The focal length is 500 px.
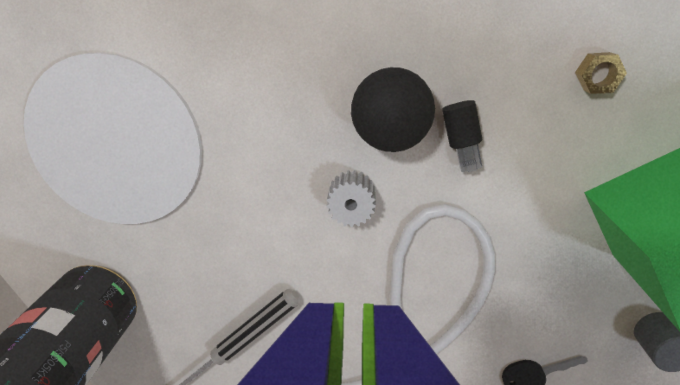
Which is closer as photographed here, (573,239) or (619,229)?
(619,229)

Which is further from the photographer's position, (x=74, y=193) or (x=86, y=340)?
(x=74, y=193)

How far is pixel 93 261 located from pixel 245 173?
0.402 ft

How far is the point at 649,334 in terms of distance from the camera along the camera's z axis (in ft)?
1.007

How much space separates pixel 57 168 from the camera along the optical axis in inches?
11.85

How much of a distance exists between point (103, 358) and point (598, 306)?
30.4 cm

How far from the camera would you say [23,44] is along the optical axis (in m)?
0.278

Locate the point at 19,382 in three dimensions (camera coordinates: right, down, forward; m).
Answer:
(-0.150, 0.089, 0.238)

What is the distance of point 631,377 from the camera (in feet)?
1.108

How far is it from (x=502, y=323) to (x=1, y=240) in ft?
1.080

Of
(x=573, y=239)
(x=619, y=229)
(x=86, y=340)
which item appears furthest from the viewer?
(x=573, y=239)

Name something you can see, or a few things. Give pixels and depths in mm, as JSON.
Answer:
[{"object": "can", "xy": [60, 336], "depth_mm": 269}, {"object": "ball", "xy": [393, 109], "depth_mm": 236}, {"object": "gear", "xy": [354, 190], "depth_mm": 278}, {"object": "nut", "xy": [609, 80], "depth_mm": 259}, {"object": "plug", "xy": [464, 133], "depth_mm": 268}, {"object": "coaster", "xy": [112, 137], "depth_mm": 291}]

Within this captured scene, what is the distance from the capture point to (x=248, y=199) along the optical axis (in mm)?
305

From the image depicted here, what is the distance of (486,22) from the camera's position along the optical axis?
25.8cm

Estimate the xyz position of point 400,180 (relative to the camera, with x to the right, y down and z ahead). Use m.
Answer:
(0.036, -0.007, 0.294)

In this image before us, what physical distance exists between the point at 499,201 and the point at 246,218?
0.501ft

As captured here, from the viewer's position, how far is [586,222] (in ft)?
0.974

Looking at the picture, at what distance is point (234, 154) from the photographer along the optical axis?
11.60 inches
